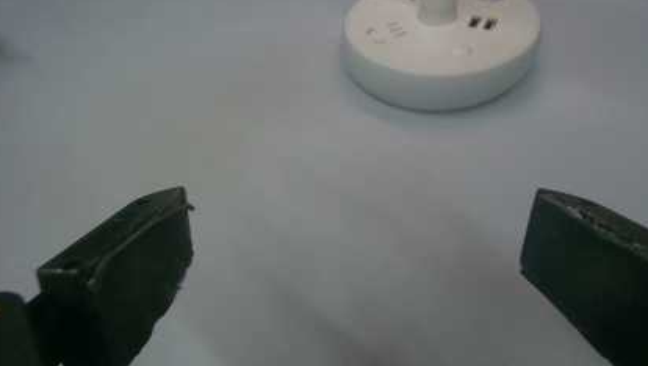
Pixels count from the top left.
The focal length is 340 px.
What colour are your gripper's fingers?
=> Black, or very dark
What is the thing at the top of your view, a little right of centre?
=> A round white base with a stem
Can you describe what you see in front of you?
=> I'm looking down at a plain, pale surface that is mostly empty. Near the top, right of centre, is a round white base with small dark markings or slots and a stem rising out of view. My two dark gripper fingers are open at the lower left and right.
dist pixel (446, 233) to the round button at (460, 49)? Report lengths in centimeters. Use a full sentence.
=> Measured point to point, pixel (446, 233) and the round button at (460, 49) are 10.3 cm apart.
